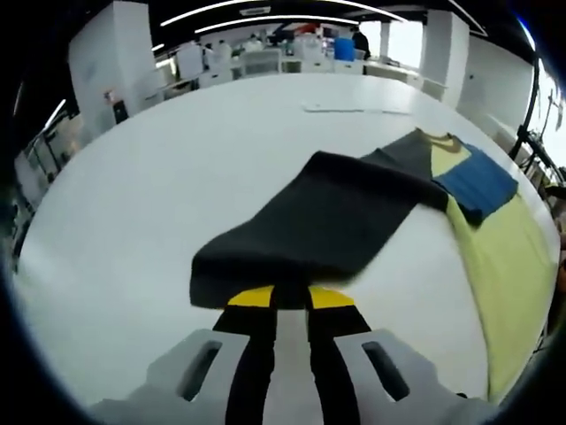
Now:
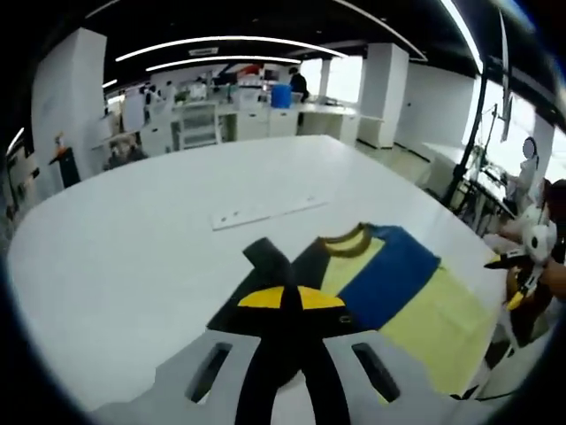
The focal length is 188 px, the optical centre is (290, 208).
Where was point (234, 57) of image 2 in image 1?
[289, 16]
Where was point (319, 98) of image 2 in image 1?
[381, 58]
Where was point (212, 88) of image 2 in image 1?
[268, 45]
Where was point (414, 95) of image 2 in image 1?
[476, 68]
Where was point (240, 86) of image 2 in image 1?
[298, 42]
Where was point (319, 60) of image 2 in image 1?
[378, 23]
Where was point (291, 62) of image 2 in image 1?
[349, 23]
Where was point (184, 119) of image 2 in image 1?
[245, 64]
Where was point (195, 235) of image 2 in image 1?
[284, 115]
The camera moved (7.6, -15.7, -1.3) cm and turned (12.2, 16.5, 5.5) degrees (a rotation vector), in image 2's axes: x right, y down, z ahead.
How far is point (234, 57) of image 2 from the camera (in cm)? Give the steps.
Match in image 1: (289, 16)
Lens distortion: too large to triangulate
Estimated depth ≈ 476.5 cm
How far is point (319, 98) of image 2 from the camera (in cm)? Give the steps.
Match in image 1: (381, 58)
Lens distortion: too large to triangulate
Estimated depth ≈ 399.0 cm
